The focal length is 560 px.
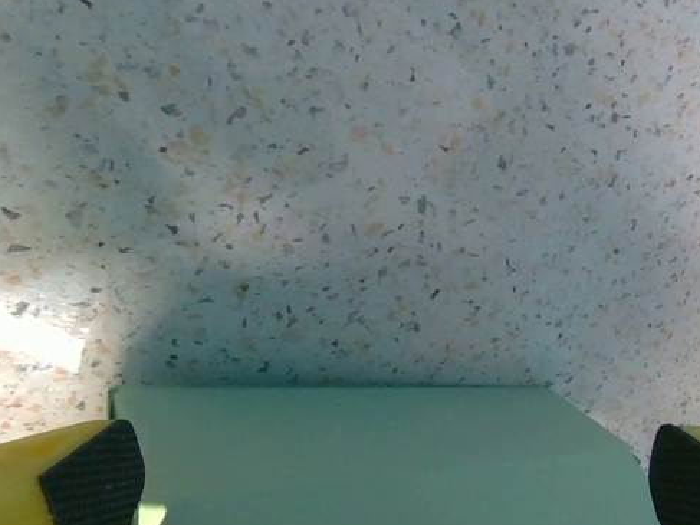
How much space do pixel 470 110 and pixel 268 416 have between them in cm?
9.3

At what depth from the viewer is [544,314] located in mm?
187

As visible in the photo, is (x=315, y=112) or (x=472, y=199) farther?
(x=472, y=199)

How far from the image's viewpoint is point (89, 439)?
0.083 meters

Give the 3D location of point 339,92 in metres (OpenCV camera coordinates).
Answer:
(-0.002, -0.039, 0.129)

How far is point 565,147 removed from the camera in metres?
0.160

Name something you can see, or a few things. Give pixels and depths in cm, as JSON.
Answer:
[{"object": "green panel", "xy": [374, 478], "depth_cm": 11.9}]

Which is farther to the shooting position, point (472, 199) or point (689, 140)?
point (689, 140)

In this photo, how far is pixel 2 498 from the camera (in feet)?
0.223

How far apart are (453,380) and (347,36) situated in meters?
0.113

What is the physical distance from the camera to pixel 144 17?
108 millimetres

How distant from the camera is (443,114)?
5.54 inches

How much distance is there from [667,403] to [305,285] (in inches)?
7.51

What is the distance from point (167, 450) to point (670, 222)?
17.7cm

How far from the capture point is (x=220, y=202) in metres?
0.130

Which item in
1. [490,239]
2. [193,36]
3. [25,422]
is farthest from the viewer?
[490,239]

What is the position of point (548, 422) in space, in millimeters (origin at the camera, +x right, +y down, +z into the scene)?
(60, 48, 166)

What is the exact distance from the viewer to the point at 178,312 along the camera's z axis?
0.452 feet
